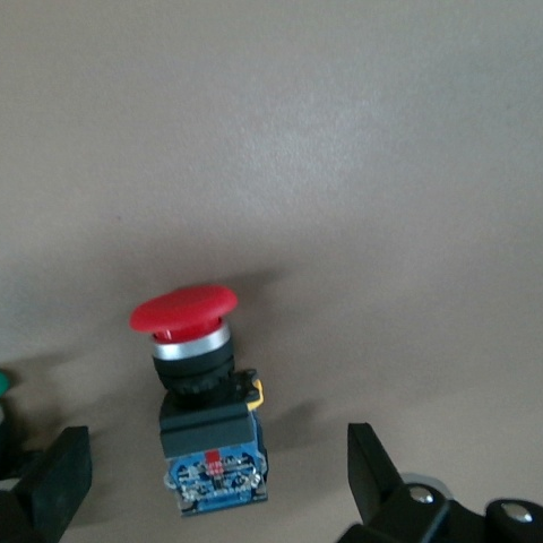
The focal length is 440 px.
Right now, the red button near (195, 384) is 0.023 m from the gripper tips.
